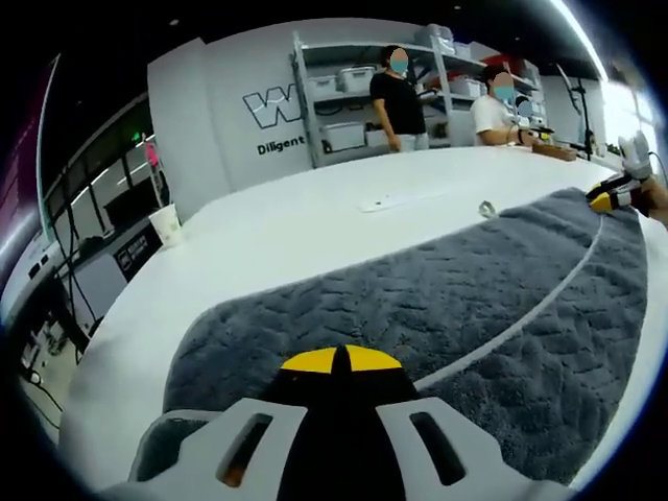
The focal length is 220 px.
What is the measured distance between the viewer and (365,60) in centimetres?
184.8

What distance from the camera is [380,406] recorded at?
0.197 feet

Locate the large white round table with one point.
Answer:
[302, 229]

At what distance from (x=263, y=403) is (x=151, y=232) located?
8.041 ft

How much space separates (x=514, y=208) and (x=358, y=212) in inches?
9.23

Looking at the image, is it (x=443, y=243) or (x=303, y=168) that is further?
(x=303, y=168)

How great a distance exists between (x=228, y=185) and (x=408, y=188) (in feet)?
7.277

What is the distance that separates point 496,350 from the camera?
9.1 cm

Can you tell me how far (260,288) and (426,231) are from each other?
183mm

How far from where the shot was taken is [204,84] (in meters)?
1.511

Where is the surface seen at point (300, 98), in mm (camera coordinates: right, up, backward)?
(-437, 1692, -2032)

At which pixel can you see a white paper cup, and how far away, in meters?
[166,224], 0.364 meters

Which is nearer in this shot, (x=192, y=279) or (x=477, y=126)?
(x=192, y=279)

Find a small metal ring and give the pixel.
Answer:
(486, 208)

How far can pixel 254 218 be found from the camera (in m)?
0.411

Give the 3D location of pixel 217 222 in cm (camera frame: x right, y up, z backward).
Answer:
(-28.3, 6.4, -45.9)

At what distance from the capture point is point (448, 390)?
8.1 centimetres

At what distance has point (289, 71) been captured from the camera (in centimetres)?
186.2

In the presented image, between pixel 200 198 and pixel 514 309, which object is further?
pixel 200 198

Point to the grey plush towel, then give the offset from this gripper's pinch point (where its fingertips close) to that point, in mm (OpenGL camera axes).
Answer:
[438,313], offset (66, 10, -4)

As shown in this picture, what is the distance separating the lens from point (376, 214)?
0.302m
